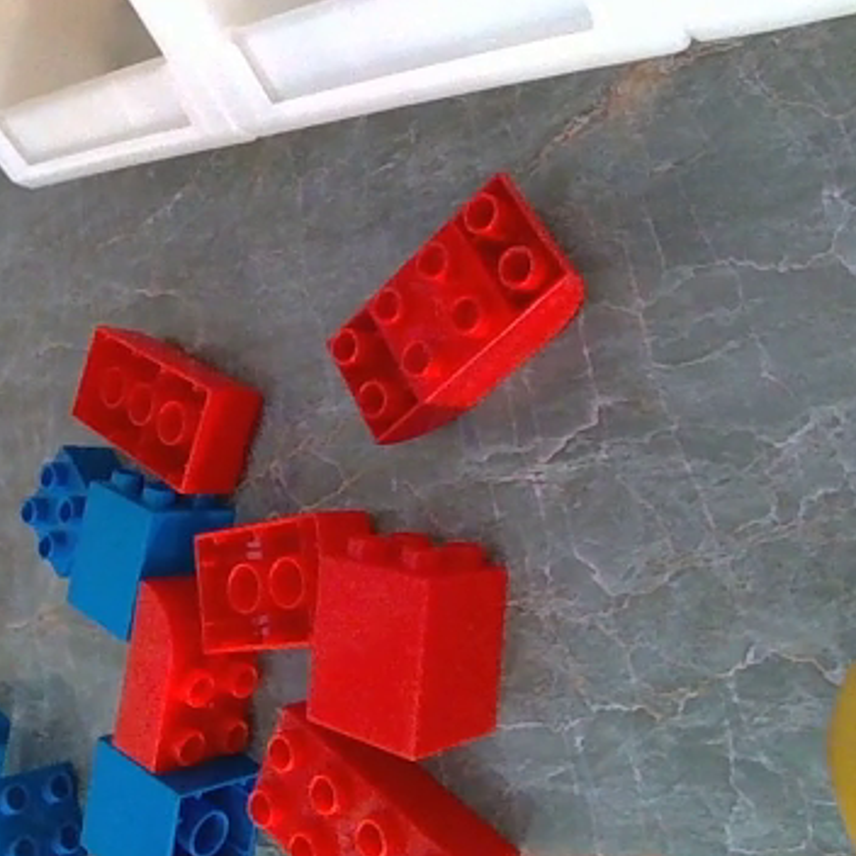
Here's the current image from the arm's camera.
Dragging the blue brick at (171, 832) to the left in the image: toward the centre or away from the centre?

away from the centre

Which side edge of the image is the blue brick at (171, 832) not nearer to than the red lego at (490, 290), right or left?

right

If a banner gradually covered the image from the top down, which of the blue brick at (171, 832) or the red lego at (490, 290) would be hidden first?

the red lego

